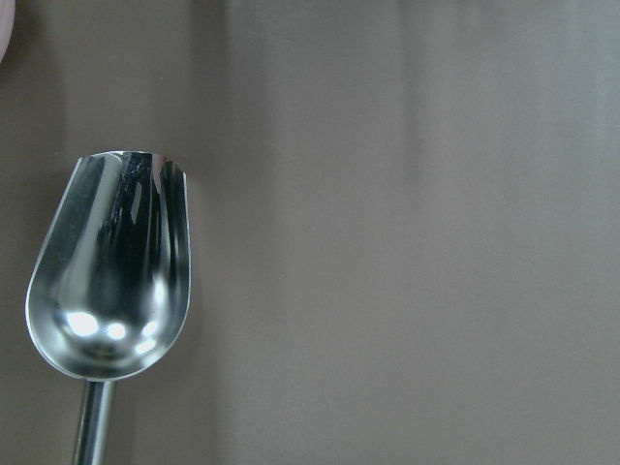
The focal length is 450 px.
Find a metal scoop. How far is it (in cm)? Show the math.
Position in the image: (110, 270)
Opposite edges: (30, 281), (180, 331)
Span in pixels = sqrt((180 - 30)^2 + (331 - 281)^2) = 158 px
Actual span ≈ 9.4 cm
Depth = focal length * actual span / span in pixels = 450 * 9.4 / 158 = 26.8 cm
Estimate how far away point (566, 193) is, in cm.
32.6
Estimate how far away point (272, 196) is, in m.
0.316
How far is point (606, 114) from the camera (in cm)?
32.6
